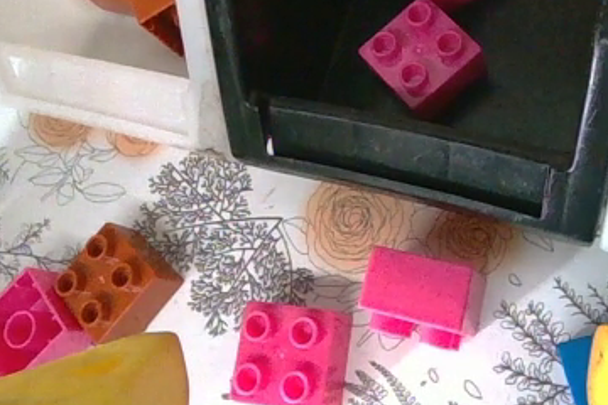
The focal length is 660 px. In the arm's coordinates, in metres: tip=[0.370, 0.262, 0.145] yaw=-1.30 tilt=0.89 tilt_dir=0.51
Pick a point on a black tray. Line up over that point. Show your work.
Black tray: pixel (426, 167)
Where the gripper would land: (499, 382)
Gap right in the image ~ -0.013 m
Gap up in the image ~ 0.060 m
Image right, in the arm's axes = (cos(yaw), sin(yaw)) = (cos(-1.30), sin(-1.30)) = (0.267, -0.964)
Image up, in the arm's axes = (-sin(yaw), cos(yaw)) = (0.964, 0.267)
Move = gap right * image right + gap up * image up = -0.013 * (0.267, -0.964) + 0.060 * (0.964, 0.267) = (0.054, 0.029) m
New position = tip + move = (0.370, 0.262) + (0.054, 0.029) = (0.424, 0.291) m
Length of the move = sqrt(0.054**2 + 0.029**2) = 0.061 m
Lined up already (within 0.02 m)? 0.061 >= 0.02, so no
